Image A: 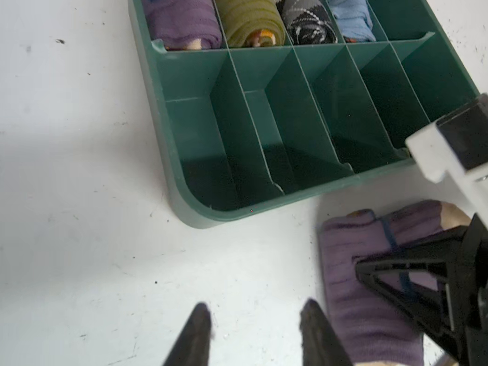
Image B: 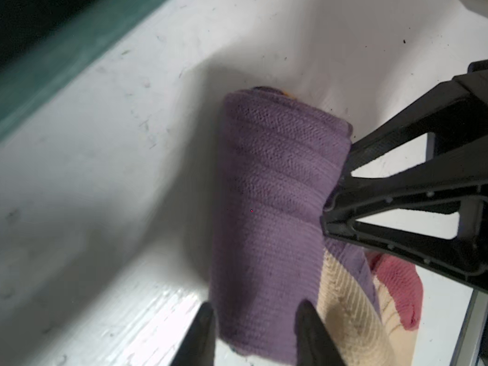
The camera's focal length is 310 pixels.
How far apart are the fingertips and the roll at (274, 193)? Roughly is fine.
4 cm
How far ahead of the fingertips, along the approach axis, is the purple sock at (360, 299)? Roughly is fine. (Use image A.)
10 cm
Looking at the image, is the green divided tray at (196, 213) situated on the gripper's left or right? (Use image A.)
left
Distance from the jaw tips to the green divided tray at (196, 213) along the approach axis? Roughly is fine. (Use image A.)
7 cm
